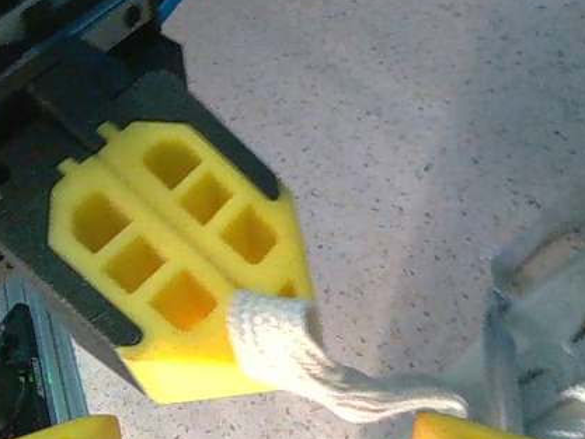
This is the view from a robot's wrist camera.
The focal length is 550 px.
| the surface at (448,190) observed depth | 30.2 centimeters |
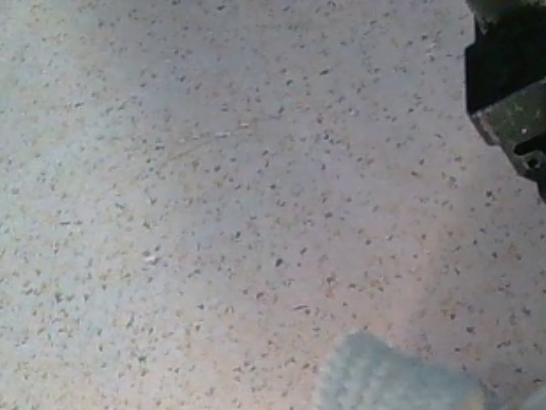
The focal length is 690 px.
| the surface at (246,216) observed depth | 31.7 centimeters |
